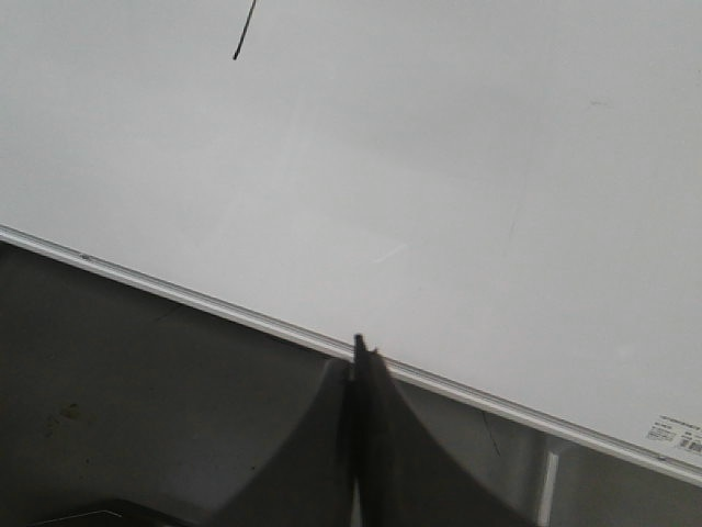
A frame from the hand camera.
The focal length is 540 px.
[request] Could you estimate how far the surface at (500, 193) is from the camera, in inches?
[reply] 15 inches
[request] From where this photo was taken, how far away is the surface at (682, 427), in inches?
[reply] 16 inches
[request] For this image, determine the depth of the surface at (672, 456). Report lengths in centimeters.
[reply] 43 centimeters
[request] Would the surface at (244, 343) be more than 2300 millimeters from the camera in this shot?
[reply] Nope
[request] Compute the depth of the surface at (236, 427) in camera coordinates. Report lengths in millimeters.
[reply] 1113 millimeters
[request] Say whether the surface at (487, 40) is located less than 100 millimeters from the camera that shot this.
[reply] Nope
